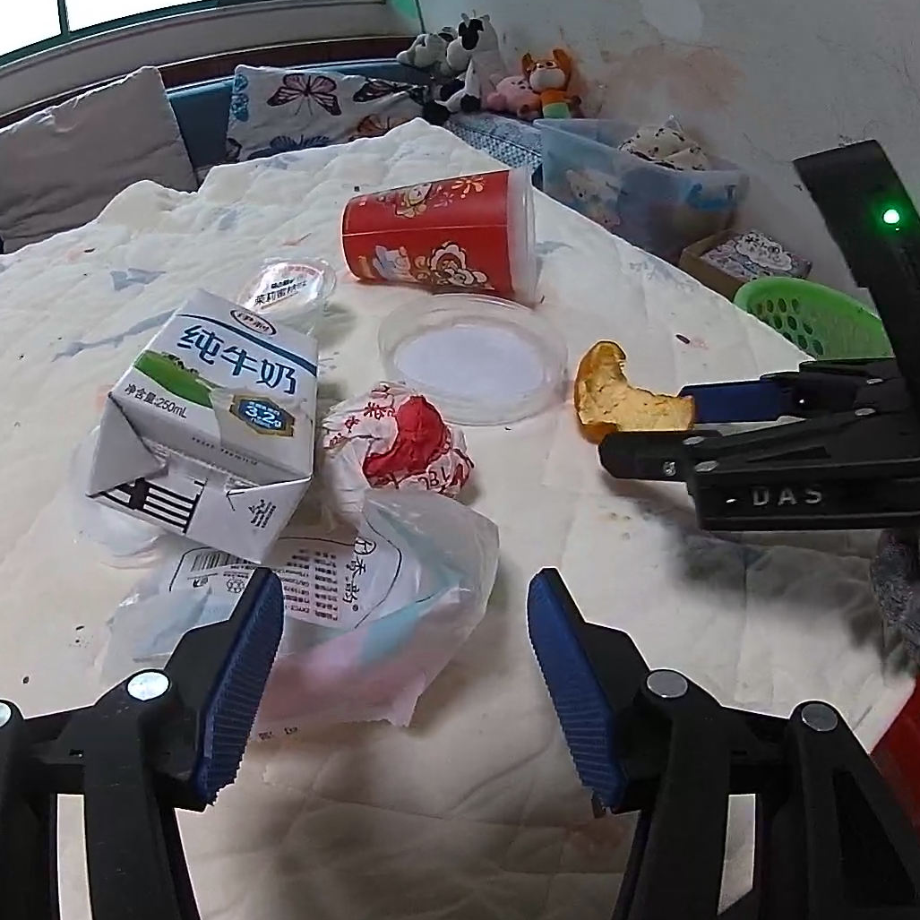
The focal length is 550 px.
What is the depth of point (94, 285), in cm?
38.2
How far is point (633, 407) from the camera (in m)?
0.224
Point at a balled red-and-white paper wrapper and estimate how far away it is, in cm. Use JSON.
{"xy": [389, 435], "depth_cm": 18.5}
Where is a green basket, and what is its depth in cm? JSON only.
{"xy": [816, 318], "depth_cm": 47.2}
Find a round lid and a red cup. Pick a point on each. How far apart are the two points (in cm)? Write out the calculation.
Round lid: at (488, 359), depth ≈ 28.9 cm
Red cup: at (463, 234), depth ≈ 29.8 cm
Offset in the image plane ≈ 7.5 cm
Depth offset = 29.8 - 28.9 = 0.9 cm
Distance = √(offset in the image plane² + depth offset²) = √(7.5² + 0.9²) = 7.6 cm
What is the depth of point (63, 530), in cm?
20.9
